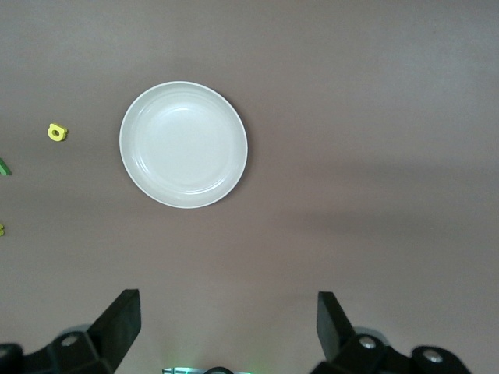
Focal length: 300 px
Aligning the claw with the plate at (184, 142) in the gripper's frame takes 9.4 centimetres left and 9.6 centimetres up.
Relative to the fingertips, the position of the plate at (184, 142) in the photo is higher.
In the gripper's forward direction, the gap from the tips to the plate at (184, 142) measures 33.4 centimetres.
